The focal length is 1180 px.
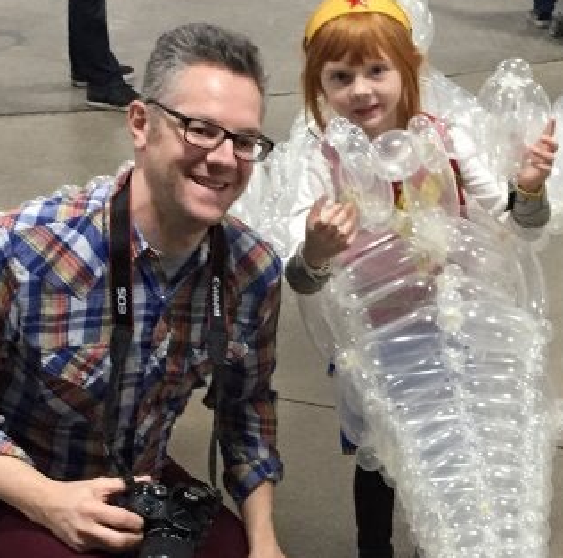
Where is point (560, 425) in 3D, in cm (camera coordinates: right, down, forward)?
(47, 24, 194)

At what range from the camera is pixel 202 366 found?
1850 mm

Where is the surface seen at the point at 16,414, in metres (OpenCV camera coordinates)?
(-0.40, 0.20, 1.82)

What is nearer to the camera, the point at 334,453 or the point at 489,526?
the point at 489,526

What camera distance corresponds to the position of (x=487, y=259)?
196 cm

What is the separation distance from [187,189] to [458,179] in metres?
0.62

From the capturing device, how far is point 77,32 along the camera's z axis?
4.57 metres

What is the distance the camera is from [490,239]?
2000 millimetres

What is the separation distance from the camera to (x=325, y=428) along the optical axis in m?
2.73

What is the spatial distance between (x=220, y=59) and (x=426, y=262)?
1.62ft

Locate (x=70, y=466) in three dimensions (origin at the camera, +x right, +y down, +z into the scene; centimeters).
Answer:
(-32, 29, 185)

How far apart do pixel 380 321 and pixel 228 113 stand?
47cm

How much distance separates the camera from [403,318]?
1.87 meters

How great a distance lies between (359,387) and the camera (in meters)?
1.87

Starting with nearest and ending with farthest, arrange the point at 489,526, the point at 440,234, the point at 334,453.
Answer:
1. the point at 489,526
2. the point at 440,234
3. the point at 334,453

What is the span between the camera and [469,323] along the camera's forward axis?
1.85 meters

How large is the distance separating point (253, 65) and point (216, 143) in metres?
0.15

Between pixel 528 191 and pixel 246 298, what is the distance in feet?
1.79

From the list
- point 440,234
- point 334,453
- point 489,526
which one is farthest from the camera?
point 334,453

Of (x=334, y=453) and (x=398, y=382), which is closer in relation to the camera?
(x=398, y=382)

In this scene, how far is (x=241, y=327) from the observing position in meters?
1.86

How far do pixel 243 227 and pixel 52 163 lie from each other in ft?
7.63

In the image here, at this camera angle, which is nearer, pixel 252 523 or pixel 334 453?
pixel 252 523
